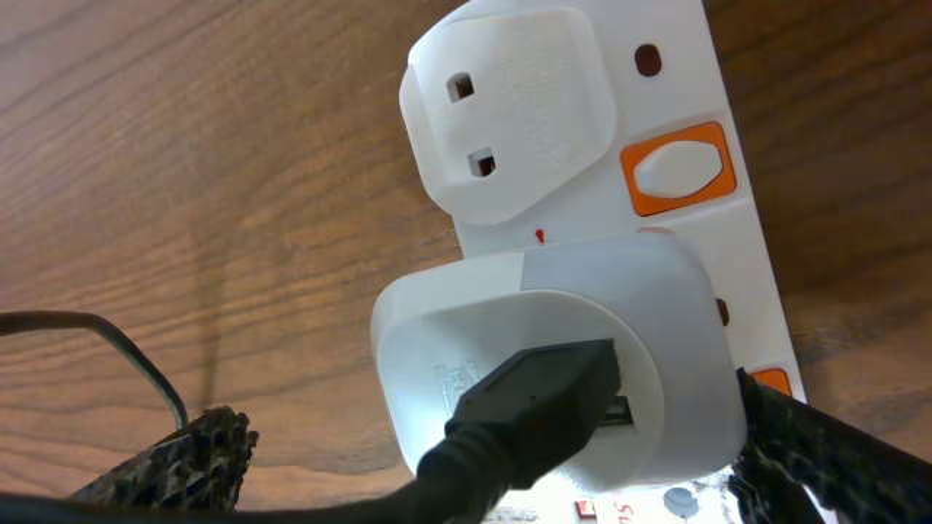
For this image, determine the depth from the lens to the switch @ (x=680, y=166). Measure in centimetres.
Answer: Roughly 9.9 centimetres
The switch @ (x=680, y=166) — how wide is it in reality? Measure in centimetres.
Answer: Roughly 1.2 centimetres
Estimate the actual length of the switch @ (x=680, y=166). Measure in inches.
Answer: Roughly 0.7 inches
